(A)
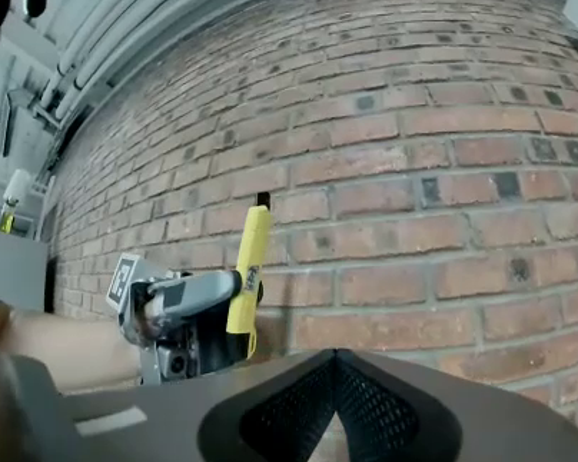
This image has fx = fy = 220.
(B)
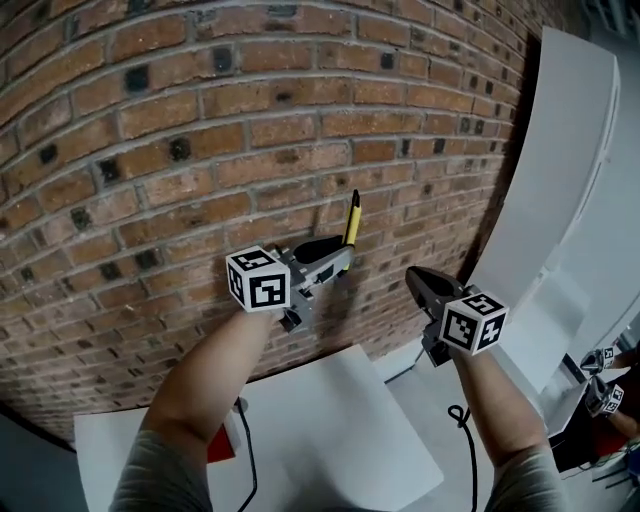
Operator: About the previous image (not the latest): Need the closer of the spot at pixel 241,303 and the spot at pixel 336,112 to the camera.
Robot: spot at pixel 241,303
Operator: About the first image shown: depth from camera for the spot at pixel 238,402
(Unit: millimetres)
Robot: 57
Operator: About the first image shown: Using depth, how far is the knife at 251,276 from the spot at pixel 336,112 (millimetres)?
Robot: 303
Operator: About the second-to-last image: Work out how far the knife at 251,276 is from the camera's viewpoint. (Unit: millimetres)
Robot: 203
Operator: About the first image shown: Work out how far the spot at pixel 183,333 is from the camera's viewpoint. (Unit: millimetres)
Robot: 225
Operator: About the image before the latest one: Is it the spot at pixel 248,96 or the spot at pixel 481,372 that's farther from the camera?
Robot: spot at pixel 248,96
